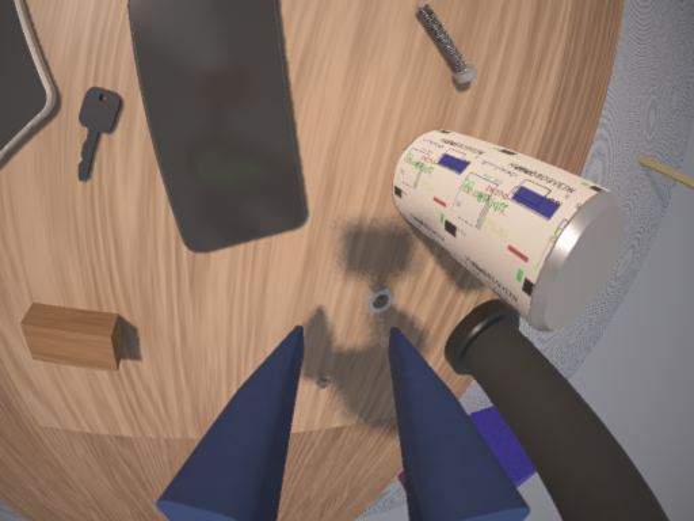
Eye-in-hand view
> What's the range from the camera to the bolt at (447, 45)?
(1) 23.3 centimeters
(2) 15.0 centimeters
2
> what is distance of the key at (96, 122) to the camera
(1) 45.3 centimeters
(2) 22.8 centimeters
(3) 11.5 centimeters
3
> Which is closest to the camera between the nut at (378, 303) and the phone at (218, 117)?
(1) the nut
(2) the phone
2
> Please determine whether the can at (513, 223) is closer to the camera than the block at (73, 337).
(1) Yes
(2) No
1
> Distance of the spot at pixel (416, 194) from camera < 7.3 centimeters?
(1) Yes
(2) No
2
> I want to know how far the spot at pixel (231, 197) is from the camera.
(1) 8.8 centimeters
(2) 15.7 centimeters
2
